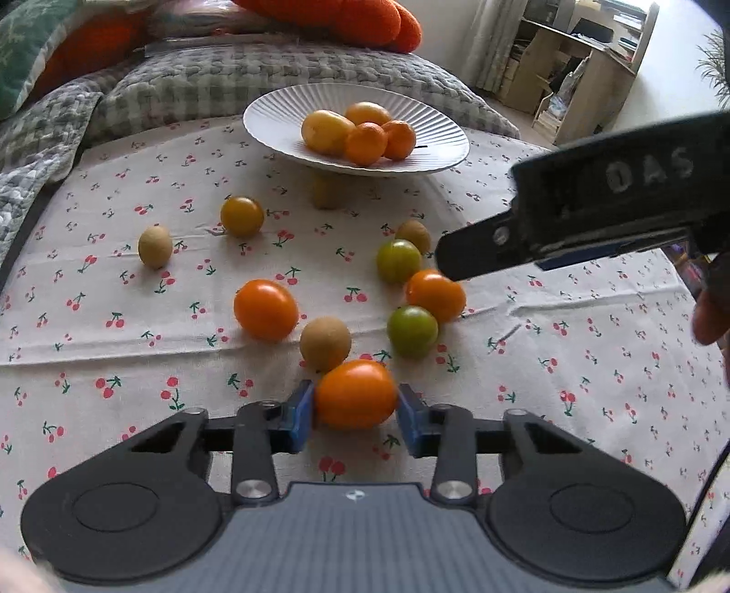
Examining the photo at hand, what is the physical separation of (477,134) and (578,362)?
13.59 inches

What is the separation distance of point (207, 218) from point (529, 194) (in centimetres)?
22.7

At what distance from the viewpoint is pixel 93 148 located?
0.273 metres

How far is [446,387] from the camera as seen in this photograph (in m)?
0.179

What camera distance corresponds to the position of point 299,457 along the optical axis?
146 millimetres

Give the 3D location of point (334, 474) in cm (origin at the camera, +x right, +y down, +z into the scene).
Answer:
(-0.9, 7.4, 14.4)

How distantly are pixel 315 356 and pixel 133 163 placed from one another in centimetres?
28.1

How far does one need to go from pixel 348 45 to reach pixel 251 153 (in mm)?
300

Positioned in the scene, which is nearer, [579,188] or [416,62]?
[579,188]

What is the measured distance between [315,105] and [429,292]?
10.46 inches

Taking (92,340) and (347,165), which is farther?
(347,165)

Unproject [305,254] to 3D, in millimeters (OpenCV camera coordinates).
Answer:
(-32, -38, 223)

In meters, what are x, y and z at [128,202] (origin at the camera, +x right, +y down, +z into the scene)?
(-0.192, -0.094, 0.232)

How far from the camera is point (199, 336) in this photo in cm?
17.4

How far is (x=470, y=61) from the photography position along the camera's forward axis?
1.701m

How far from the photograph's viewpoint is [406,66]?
0.381 meters

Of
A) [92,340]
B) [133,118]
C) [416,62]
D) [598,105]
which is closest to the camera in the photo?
[92,340]

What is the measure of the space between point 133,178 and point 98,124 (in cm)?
13.7

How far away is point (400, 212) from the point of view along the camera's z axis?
264mm

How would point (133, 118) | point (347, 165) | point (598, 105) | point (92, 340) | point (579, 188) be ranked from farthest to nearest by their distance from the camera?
point (598, 105)
point (133, 118)
point (347, 165)
point (92, 340)
point (579, 188)

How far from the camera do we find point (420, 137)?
0.308 m

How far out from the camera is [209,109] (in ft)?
1.046

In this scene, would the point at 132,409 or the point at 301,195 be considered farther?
the point at 301,195
